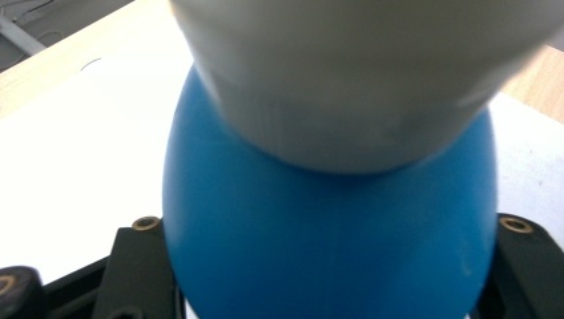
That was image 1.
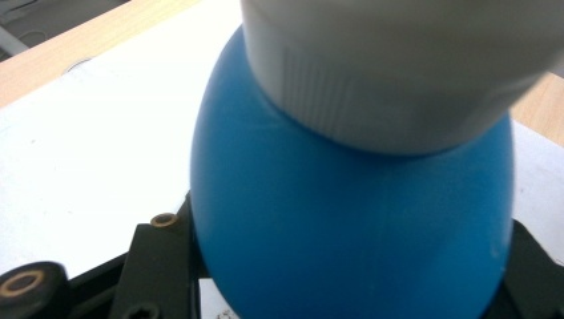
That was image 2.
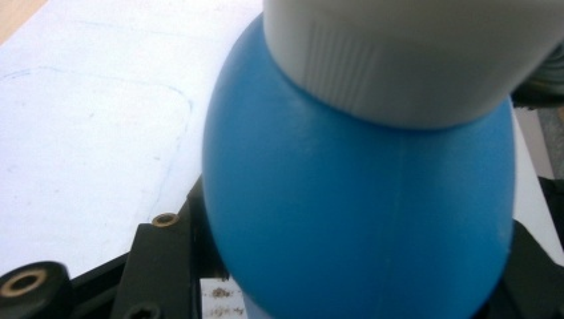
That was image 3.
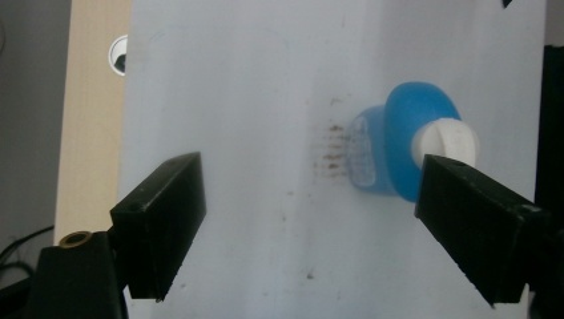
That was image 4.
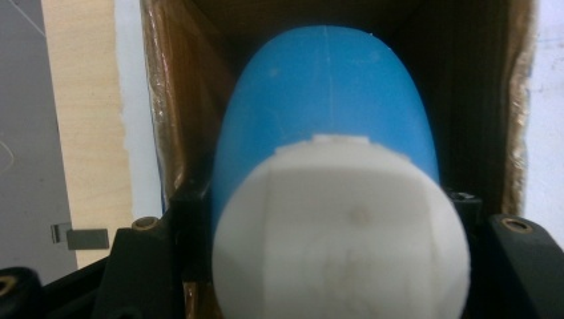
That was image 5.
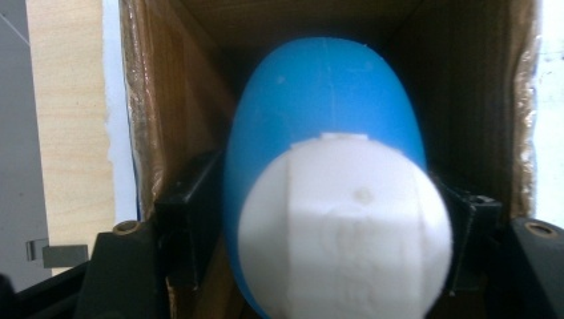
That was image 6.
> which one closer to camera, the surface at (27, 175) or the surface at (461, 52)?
Going with the surface at (461, 52).
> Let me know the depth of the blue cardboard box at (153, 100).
The depth is 0.078 m.
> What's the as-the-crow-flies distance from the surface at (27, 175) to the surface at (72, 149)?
1.043 m
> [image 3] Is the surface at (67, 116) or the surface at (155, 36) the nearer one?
The surface at (67, 116), it seems.
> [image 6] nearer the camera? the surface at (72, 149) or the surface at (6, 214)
The surface at (72, 149) sits closer.
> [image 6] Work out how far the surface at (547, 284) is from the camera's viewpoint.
Roughly 0.049 m from the viewpoint.
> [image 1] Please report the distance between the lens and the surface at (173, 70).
Roughly 0.277 m from the viewpoint.
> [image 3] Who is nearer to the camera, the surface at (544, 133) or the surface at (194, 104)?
The surface at (194, 104), by the look of it.
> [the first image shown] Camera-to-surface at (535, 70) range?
Looks like 0.267 m.
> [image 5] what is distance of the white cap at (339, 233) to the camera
It's 0.055 m away.
